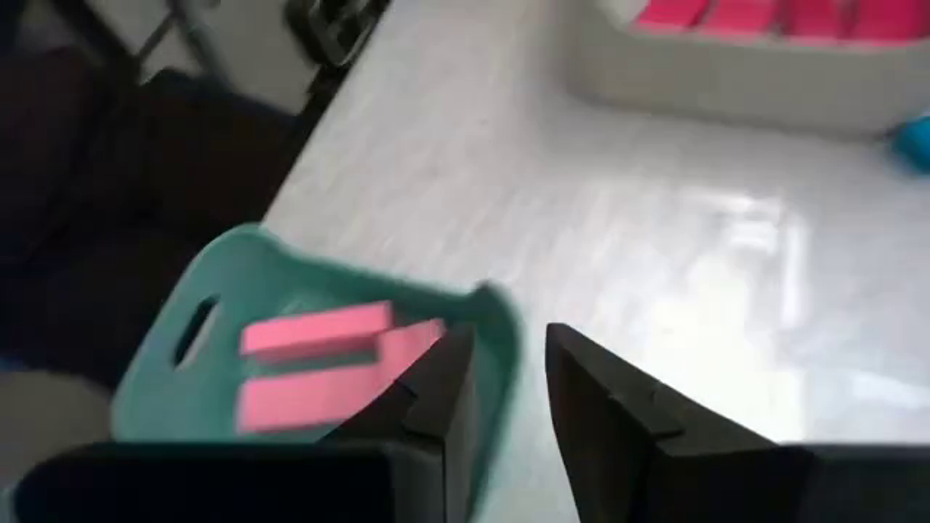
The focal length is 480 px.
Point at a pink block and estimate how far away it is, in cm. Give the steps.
Position in the image: (334, 331)
Opposite edges: (313, 313), (320, 355)
Apparent size = √((320 - 313)² + (355 - 313)²) = 43 px
True size ≈ 2.1 cm
Depth = focal length × true size / apparent size = 480 × 2.1 / 43 = 23.4 cm
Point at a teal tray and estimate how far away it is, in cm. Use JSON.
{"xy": [250, 282], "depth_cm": 23.1}
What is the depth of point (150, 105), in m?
0.578
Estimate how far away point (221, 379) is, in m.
0.230
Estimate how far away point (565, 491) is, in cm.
20.2
